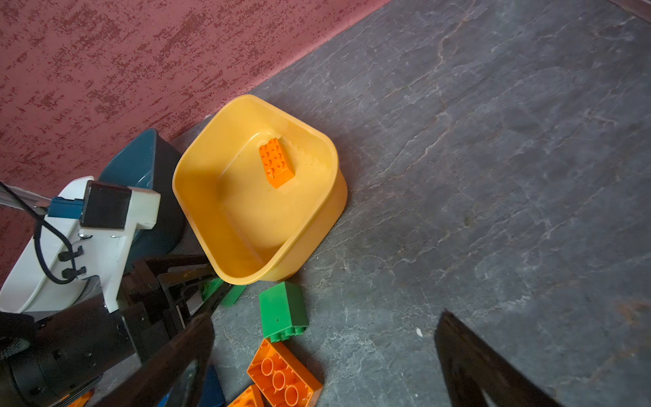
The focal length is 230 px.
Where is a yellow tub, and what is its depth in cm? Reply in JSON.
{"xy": [261, 228], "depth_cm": 29.6}
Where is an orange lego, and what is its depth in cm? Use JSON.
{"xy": [288, 385], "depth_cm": 19.6}
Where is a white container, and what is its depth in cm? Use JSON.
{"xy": [57, 298], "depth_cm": 39.6}
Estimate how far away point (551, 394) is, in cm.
14.5
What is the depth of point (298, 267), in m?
0.240
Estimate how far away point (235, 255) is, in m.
0.259
